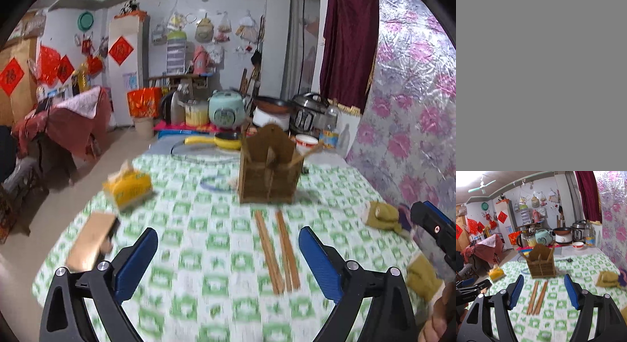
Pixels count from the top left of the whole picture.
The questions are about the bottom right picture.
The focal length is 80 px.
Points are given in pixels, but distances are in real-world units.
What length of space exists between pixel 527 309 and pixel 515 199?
9.768 feet

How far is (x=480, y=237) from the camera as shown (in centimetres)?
154.9

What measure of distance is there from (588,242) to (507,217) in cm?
243.5

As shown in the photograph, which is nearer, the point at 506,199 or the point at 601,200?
the point at 601,200

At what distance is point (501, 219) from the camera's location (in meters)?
2.261

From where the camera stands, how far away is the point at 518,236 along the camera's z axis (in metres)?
1.181

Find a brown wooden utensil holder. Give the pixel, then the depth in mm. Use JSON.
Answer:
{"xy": [542, 265], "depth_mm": 438}

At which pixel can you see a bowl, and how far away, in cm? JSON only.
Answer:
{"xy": [578, 245], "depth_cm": 73.0}

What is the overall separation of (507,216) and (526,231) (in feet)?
2.834

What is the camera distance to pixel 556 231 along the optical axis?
93.0 cm

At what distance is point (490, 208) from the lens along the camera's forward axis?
7.601ft

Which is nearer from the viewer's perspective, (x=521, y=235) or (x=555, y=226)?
(x=521, y=235)

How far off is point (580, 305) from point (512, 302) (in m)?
0.071

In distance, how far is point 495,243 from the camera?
1.756 meters

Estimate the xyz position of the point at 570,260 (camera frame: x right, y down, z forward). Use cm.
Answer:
(21.9, 3.2, 57.4)

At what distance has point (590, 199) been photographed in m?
0.649

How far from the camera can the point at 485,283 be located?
0.157 metres

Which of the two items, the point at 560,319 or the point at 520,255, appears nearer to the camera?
the point at 560,319

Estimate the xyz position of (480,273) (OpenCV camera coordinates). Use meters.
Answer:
(-1.692, 0.474, 1.747)
